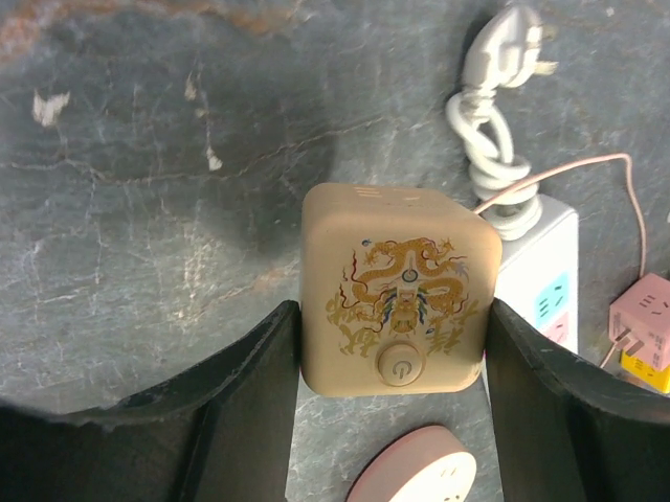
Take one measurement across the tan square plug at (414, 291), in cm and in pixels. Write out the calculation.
Real size: about 5.4 cm
Edge pixels: (300, 289), (493, 294)
Size in pixels = sqrt((493 - 300)^2 + (294 - 289)^2) = 193 px
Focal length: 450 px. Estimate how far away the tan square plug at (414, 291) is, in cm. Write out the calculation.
Distance = focal length * real size / size in pixels = 450 * 5.4 / 193 = 12.6 cm
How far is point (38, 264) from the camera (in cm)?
14.1
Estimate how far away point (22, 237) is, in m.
0.14
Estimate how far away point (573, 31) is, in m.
0.24
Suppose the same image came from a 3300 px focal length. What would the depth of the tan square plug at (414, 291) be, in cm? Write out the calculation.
Distance = focal length * real size / size in pixels = 3300 * 5.4 / 193 = 92.3 cm
